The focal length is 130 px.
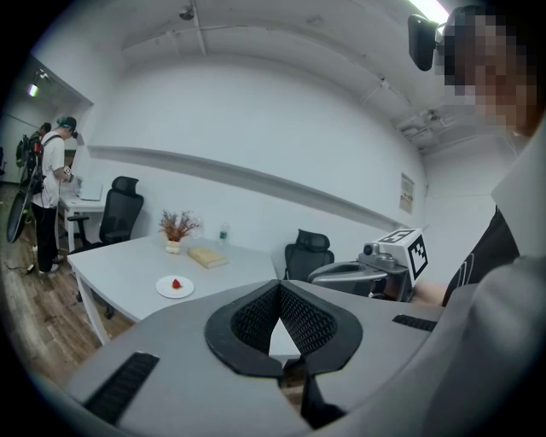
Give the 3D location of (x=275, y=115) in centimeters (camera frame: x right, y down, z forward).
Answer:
(-0.1, -99.8, 106.3)

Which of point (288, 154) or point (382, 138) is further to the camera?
point (382, 138)

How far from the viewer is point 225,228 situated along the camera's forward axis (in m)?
1.164

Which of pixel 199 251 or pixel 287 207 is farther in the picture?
pixel 287 207

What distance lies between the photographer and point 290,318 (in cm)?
8.6

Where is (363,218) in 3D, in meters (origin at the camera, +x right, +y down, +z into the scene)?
(1.089, 0.001, 1.422)

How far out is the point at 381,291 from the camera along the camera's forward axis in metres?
0.134

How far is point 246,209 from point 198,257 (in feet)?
2.108

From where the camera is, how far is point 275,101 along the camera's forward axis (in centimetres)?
105.5

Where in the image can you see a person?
(49, 200)

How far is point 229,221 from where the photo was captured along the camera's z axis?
1191mm

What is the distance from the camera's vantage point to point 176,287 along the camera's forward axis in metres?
0.402

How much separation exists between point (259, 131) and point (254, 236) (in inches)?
39.11

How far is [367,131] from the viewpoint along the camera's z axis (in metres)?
1.236

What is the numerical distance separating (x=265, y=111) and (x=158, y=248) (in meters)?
1.460

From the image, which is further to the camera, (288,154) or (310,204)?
(310,204)

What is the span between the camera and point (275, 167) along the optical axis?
1083 mm

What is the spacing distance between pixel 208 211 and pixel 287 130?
3.566 feet
